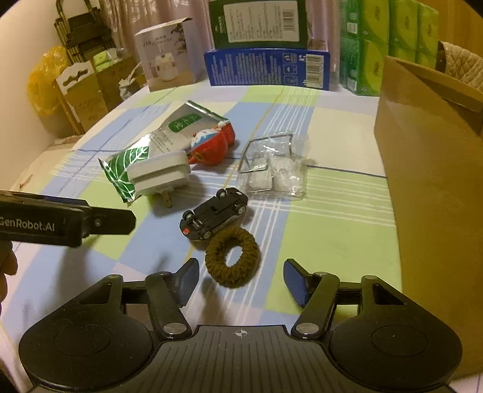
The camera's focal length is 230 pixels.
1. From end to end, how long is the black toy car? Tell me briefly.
My estimate is 0.07 meters.
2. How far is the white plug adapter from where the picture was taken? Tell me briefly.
It's roughly 0.21 meters from the lens.
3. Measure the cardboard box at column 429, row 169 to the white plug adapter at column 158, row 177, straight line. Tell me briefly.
Looks like 0.23 meters.
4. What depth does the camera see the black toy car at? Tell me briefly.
The depth is 0.20 meters.
